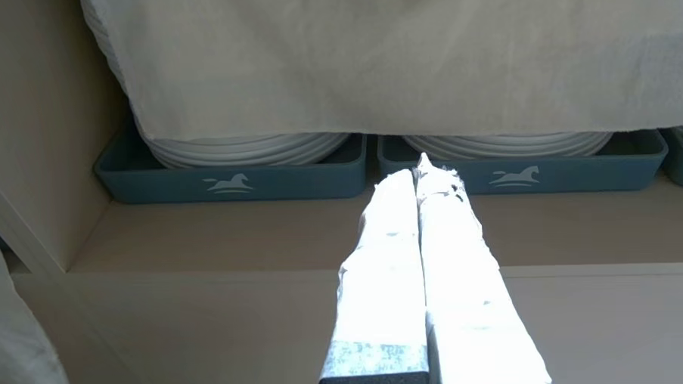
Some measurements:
How far is the spot at 499,202 away from the spot at 544,75? Measure in cm. A rough figure will do.
About 12 centimetres apart.

How far apart are the spot at 70,42 and the spot at 122,19 in real space, point to point? Measure in cm. A rough figure will do.
I'd say 11 centimetres.

What depth would a depth sensor at the camera report for the spot at 610,304? Measure in cm. A rough figure will do.
Roughly 39 centimetres from the viewpoint.

